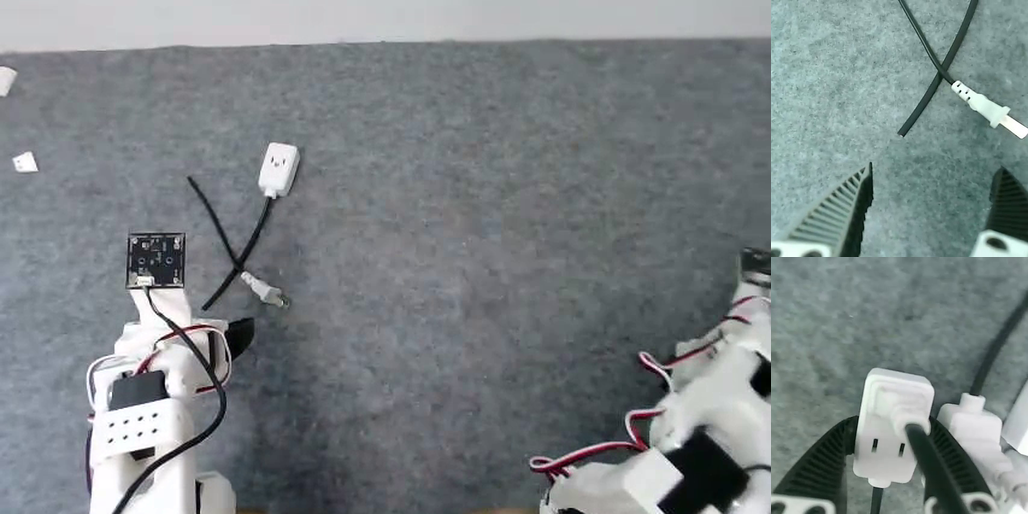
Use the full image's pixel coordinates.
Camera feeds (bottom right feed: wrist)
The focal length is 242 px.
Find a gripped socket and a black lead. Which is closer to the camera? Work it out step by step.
Gripped socket: at (889, 393), depth ≈ 10.6 cm
Black lead: at (926, 466), depth ≈ 6.8 cm
Comparison: 6.8 < 10.6
Closer: black lead
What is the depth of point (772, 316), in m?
0.113
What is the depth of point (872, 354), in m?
0.121
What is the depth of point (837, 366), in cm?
12.2
